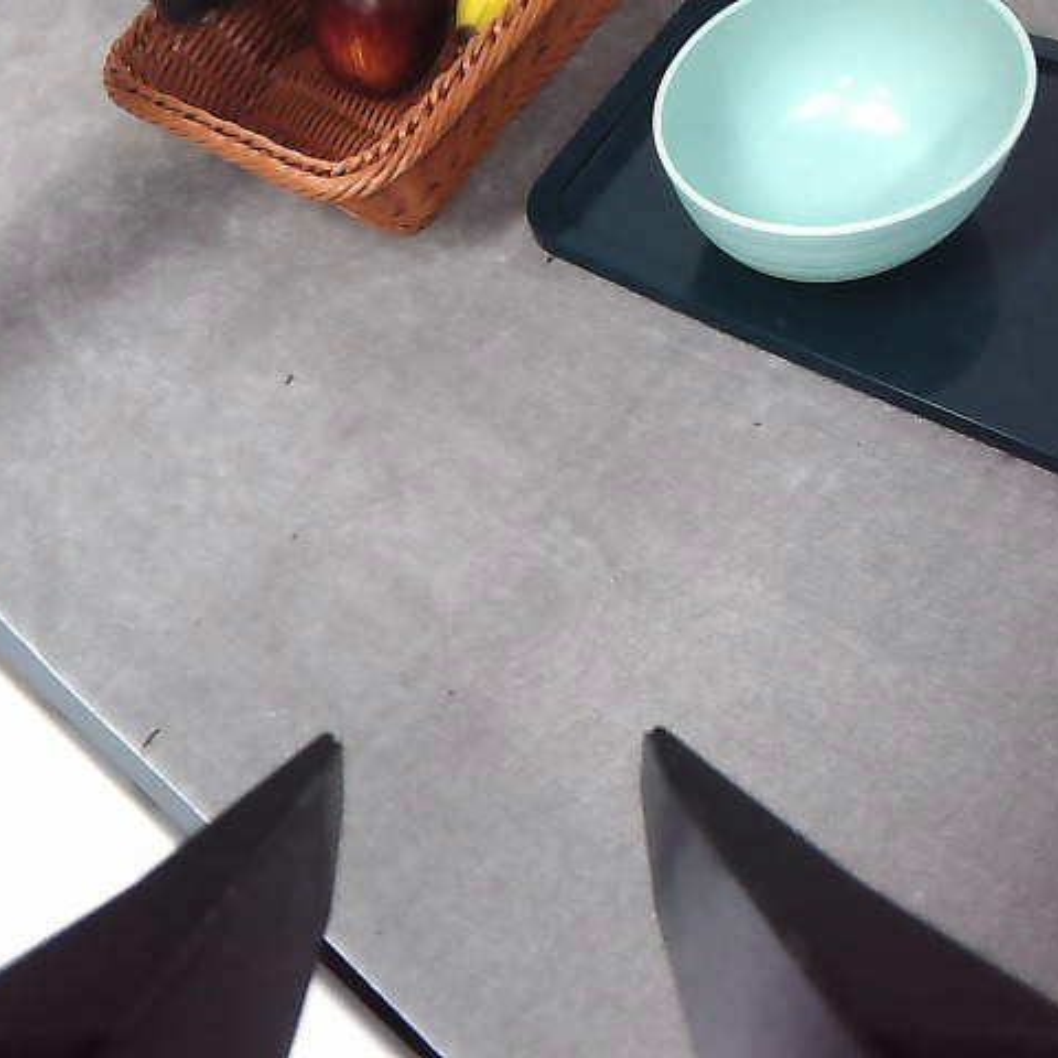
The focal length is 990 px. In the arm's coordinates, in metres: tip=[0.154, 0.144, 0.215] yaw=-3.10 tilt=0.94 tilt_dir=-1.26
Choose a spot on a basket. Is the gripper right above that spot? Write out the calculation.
Basket: pixel (338, 122)
Where the gripper would land: (715, 956)
Offset right in the image ≈ -0.137 m
Offset up in the image ≈ 0.371 m
Image right, in the arm's axes = (cos(yaw), sin(yaw)) = (cos(-3.10), sin(-3.10)) = (-0.999, -0.042)
Image up, in the arm's axes = (-sin(yaw), cos(yaw)) = (0.042, -0.999)
Move = offset right * image right + offset up * image up = -0.137 * (-0.999, -0.042) + 0.371 * (0.042, -0.999) = (0.152, -0.365) m
New position = tip + move = (0.154, 0.144) + (0.152, -0.365) = (0.306, -0.221) m
Distance to move = sqrt(0.152^2 + (-0.365)^2) = 0.395 m
Lined up (within 0.02 m)? 0.395 >= 0.02, so no
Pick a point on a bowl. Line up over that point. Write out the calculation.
Bowl: pixel (845, 122)
Where the gripper would land: (715, 956)
Offset right in the image ≈ 0.082 m
Offset up in the image ≈ 0.294 m
Image right, in the arm's axes = (cos(yaw), sin(yaw)) = (cos(-3.10), sin(-3.10)) = (-0.999, -0.042)
Image up, in the arm's axes = (-sin(yaw), cos(yaw)) = (0.042, -0.999)
Move = offset right * image right + offset up * image up = 0.082 * (-0.999, -0.042) + 0.294 * (0.042, -0.999) = (-0.070, -0.297) m
New position = tip + move = (0.154, 0.144) + (-0.070, -0.297) = (0.084, -0.153) m
Distance to move = sqrt((-0.070)^2 + (-0.297)^2) = 0.305 m
Lined up already (within 0.02 m)? 0.305 >= 0.02, so no
